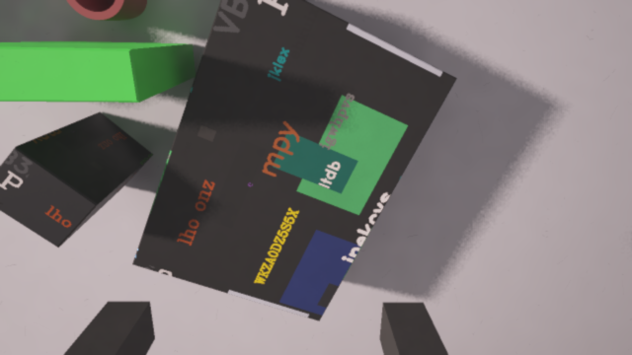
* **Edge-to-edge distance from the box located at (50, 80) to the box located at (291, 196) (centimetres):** 0.9
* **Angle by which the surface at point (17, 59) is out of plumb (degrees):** 90
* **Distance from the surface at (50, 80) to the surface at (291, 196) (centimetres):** 13.3
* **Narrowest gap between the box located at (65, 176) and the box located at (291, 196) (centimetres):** 2.0
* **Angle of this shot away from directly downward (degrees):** 22
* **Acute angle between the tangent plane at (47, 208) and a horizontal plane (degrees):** 0
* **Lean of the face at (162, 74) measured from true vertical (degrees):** 0
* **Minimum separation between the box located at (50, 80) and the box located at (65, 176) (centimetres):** 2.5
